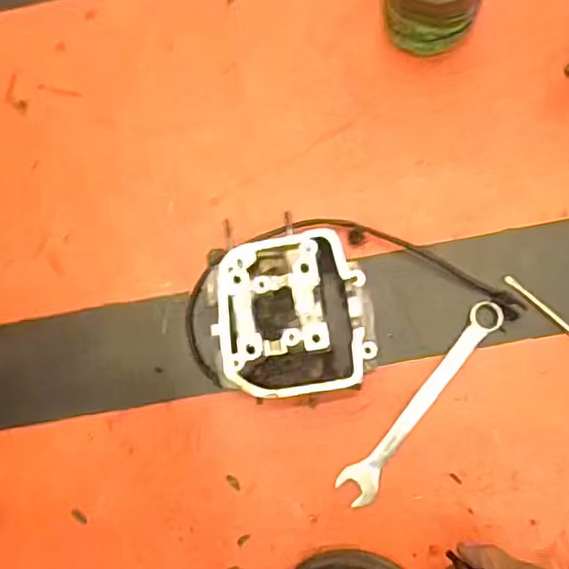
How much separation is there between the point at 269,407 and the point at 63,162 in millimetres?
305

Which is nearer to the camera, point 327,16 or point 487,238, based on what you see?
point 487,238

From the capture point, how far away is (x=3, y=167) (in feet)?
1.84

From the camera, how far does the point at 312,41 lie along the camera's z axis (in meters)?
0.56

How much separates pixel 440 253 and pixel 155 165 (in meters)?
0.28

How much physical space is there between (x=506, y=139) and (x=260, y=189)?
22.4 cm

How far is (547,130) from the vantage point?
1.717 feet

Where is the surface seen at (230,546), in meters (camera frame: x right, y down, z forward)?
(-0.046, 0.224, 0.481)

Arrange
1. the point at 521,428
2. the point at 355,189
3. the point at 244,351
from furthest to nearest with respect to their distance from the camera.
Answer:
1. the point at 355,189
2. the point at 521,428
3. the point at 244,351

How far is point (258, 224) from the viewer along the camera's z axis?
536mm

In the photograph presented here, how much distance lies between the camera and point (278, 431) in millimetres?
489

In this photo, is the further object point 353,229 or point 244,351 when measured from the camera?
point 353,229

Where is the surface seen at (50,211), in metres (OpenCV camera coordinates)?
(-0.220, -0.067, 0.556)

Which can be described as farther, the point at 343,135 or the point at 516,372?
the point at 343,135

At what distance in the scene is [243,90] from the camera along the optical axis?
56.2 cm

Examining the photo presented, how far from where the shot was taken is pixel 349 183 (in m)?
0.53

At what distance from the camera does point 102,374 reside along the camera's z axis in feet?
1.85

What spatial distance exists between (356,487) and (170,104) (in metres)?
0.39

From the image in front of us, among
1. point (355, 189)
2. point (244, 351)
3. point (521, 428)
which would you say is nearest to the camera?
point (244, 351)

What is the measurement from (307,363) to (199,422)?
0.382 ft

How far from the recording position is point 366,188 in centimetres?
53.0

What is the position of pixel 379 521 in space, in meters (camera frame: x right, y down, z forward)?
(0.080, 0.198, 0.470)

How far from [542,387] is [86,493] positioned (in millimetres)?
405
